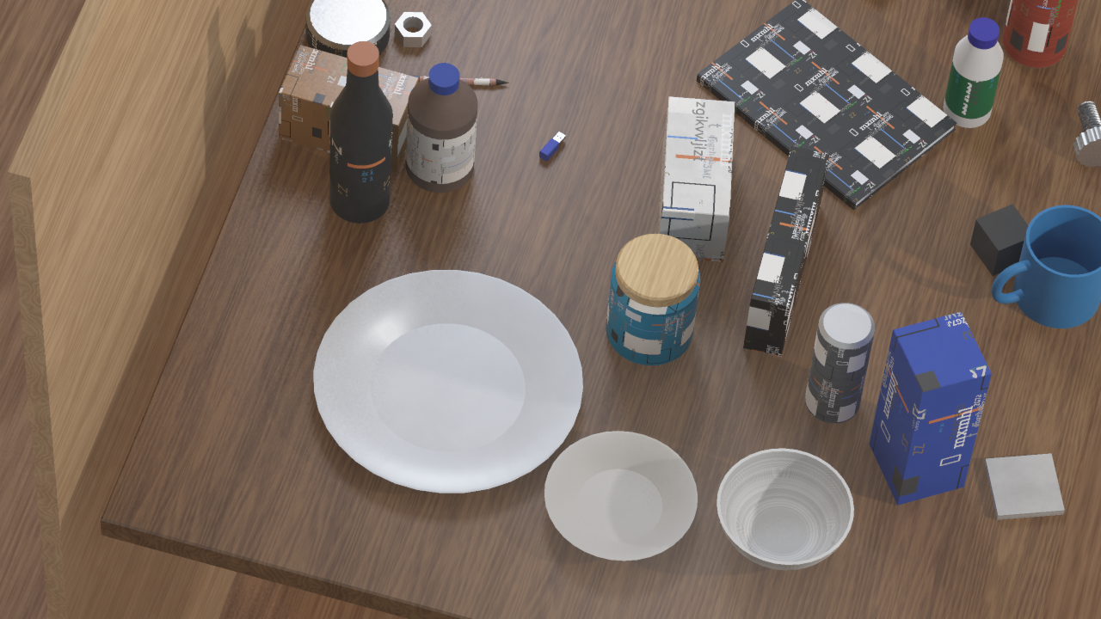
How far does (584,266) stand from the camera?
4.115 m

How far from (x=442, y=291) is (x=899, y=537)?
0.506m

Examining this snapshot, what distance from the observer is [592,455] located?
3973 millimetres

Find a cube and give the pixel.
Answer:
(999,238)

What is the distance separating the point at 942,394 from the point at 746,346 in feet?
0.953

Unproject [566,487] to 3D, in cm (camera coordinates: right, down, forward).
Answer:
(1.5, 16.8, 395.3)

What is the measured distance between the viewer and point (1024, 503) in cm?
397.4

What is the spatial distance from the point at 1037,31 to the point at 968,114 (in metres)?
0.111

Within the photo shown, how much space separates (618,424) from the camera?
157.91 inches

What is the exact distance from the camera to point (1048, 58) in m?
4.272

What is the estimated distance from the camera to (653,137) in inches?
165.79

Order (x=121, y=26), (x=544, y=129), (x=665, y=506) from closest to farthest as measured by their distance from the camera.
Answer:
(x=121, y=26) < (x=665, y=506) < (x=544, y=129)

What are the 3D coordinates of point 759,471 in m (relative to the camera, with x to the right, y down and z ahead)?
(0.197, 0.153, 3.955)

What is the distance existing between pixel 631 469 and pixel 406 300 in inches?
11.18

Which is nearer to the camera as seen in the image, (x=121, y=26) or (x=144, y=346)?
(x=121, y=26)

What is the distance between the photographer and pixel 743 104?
13.866 ft

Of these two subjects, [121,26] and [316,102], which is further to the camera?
[316,102]

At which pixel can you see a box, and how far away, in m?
(698, 174), 4.089 m

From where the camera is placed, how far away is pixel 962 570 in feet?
12.915
